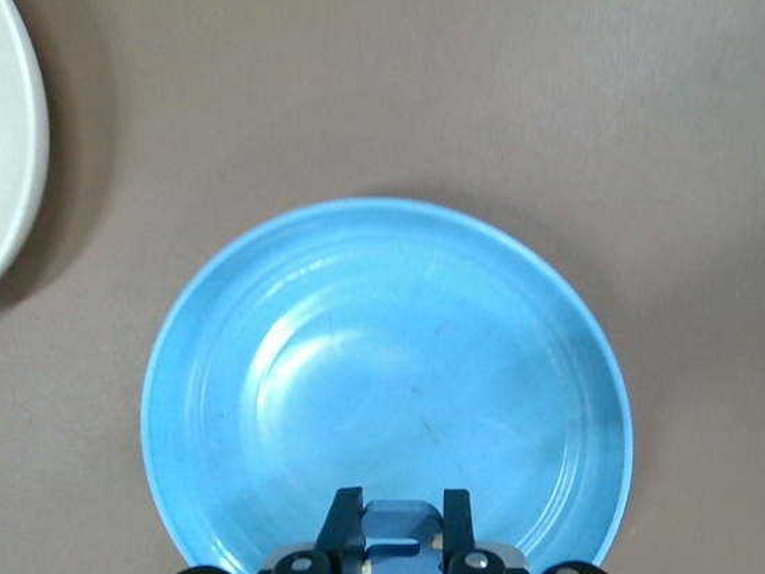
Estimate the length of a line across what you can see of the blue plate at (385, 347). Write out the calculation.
True size ≈ 19.0 cm
Opposite edges: (144, 393), (621, 380)
Size in the image = √((621 - 144)² + (393 - 380)²) = 477 px
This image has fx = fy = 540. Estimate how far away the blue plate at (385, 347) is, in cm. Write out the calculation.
Distance from the camera = focal length × true size / size in the image = 540 × 19.0 / 477 = 21.5 cm
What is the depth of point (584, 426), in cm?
21.6
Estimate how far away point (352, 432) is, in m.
0.23
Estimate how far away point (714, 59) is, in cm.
20.4
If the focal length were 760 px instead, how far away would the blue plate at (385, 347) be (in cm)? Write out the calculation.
Distance from the camera = focal length × true size / size in the image = 760 × 19.0 / 477 = 30.3 cm
